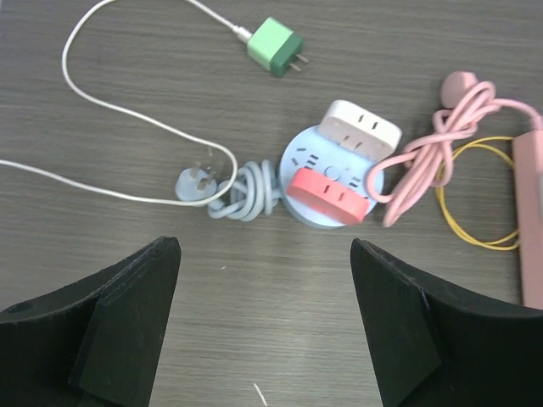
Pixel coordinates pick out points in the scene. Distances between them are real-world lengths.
straight-line distance pixel <456, 324> to pixel <473, 192>:
34 cm
depth of pixel <374, 63>:
36 cm
pixel <111, 376> depth from viewpoint:
9 cm
